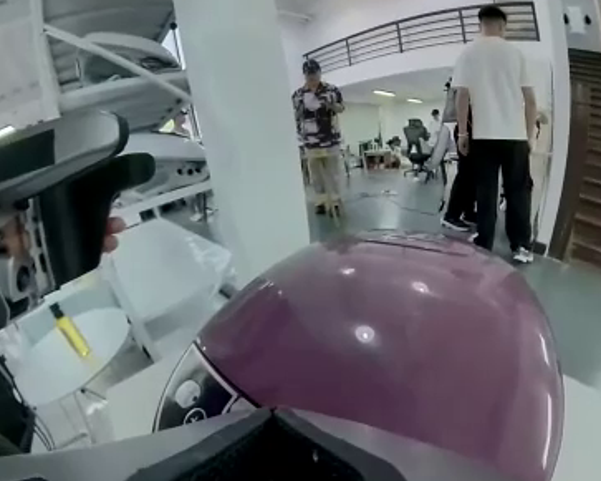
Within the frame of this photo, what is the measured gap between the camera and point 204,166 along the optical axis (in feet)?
3.27

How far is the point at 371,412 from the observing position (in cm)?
9.9

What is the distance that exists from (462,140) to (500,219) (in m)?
1.21

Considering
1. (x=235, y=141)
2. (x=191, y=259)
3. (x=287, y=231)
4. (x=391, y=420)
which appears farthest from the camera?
(x=191, y=259)

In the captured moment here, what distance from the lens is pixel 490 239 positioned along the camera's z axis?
1691 mm

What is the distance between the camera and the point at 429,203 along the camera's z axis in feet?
10.31

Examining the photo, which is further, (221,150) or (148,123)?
(148,123)

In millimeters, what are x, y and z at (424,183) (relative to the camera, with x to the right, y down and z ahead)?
(2168, -1042, 4260)

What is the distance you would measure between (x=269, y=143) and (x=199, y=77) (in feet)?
1.00

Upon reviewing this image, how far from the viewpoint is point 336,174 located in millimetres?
2759

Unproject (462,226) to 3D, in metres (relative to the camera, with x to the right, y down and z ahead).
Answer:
(1.567, -0.179, 2.260)

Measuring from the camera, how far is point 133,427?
0.28 m

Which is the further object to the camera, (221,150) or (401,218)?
(401,218)

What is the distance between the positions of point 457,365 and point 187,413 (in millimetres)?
155

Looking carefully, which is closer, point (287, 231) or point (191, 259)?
point (287, 231)

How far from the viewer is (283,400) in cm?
10.9

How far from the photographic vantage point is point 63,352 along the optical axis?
59.7 centimetres

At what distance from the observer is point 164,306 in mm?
880

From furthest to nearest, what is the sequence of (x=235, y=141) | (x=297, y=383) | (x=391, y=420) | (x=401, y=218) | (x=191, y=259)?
(x=401, y=218) → (x=191, y=259) → (x=235, y=141) → (x=297, y=383) → (x=391, y=420)

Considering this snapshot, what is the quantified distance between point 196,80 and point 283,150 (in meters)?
0.36

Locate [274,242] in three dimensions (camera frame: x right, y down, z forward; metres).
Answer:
(-0.095, 0.008, 0.903)

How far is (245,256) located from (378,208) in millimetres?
2582

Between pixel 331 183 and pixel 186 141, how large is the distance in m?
2.02
